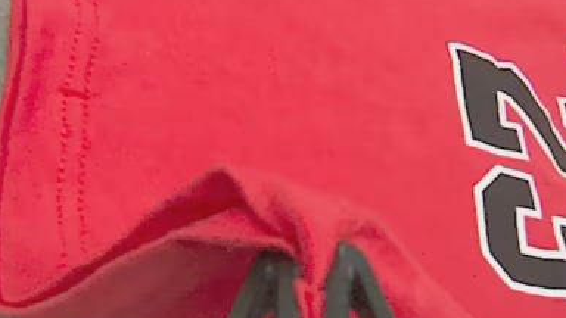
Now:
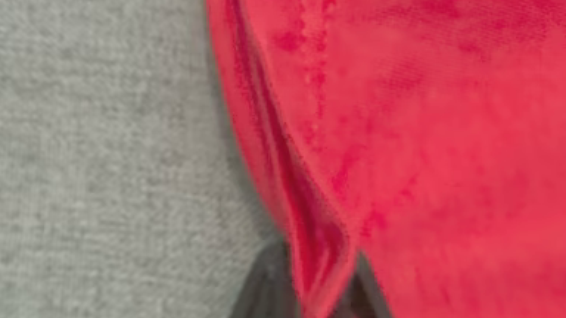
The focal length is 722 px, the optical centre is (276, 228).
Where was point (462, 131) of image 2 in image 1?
[176, 174]
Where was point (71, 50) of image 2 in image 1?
out of view
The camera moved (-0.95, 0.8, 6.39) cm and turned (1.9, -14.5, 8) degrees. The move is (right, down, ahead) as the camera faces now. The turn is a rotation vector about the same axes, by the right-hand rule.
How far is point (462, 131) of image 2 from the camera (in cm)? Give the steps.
Match in image 1: (176, 174)
Lens distortion: small
Corrected for the turn = (176, 174) rotated by (-1.9, 14.5, -8) degrees = (354, 200)
Parallax in x = 354 - 462 = -108 px
Pixels from centre = 354 - 276 = 78 px
Depth = (focal length · move right - pixels from centre · move ahead) / parallax = (722 · (-0.95) - 78 · 6.39) / (-108) = (-685.9 - 498.42) / (-108) = -1184.32 / (-108) = 11.0 cm
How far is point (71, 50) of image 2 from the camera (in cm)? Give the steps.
Match in image 1: out of view, so can't triangulate
Depth ≈ 10.5 cm
